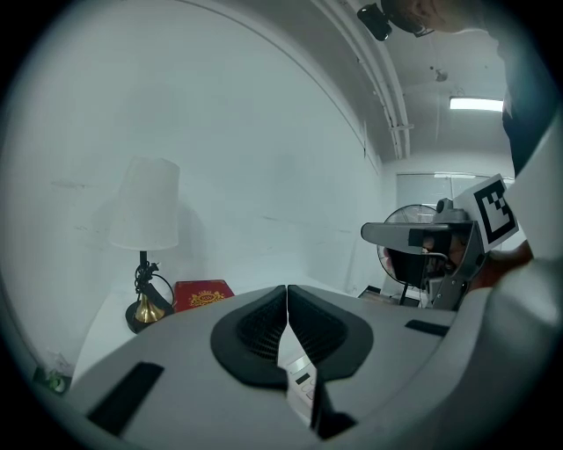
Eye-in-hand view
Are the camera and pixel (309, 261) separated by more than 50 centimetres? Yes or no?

Yes

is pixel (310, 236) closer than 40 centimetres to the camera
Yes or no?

No

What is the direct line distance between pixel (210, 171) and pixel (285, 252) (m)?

~0.469 metres

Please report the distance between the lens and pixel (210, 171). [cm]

Roughly 38.4 centimetres.

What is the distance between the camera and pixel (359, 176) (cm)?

Depth: 121.2 centimetres.

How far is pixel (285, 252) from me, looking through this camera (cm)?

That's 63.5 centimetres.

